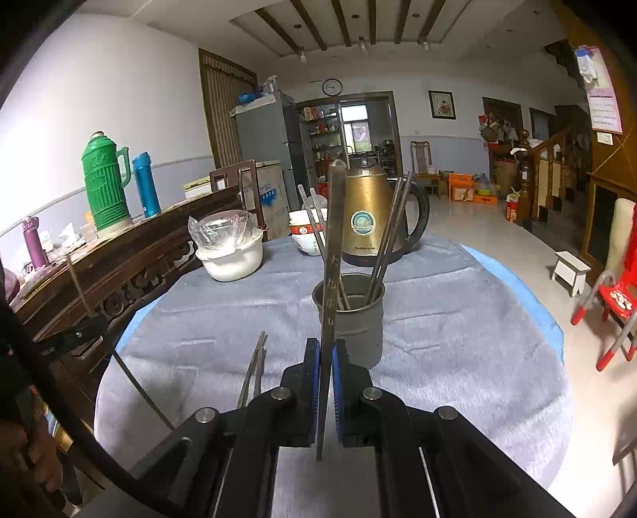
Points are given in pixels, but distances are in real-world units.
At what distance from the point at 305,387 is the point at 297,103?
16.384 feet

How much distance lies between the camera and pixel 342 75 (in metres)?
3.31

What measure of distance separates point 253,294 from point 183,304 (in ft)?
0.60

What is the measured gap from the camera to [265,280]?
55.2 cm

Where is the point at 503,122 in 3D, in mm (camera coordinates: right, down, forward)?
(3560, -3124, 3036)

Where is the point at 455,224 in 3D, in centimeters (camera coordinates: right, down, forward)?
(156.1, -66.8, 252.7)

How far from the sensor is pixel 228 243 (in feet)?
1.71

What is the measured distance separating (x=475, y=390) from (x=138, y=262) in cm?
74.5

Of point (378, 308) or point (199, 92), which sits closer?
point (378, 308)

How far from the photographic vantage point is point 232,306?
47.3 cm

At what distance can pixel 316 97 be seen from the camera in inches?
142.70

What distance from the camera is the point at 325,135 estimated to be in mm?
4115

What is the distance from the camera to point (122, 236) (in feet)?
1.48

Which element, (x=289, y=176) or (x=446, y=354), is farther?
(x=289, y=176)

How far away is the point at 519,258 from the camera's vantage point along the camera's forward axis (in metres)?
1.62

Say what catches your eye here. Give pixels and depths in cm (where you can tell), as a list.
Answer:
- loose chopsticks (250, 368): 31.4 cm
- flat grey metal utensil (333, 247)
- red chair (614, 303)
- holder (352, 323): 24.9 cm

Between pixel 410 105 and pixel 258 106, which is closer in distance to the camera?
pixel 258 106

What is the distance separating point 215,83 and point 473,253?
10.424 ft
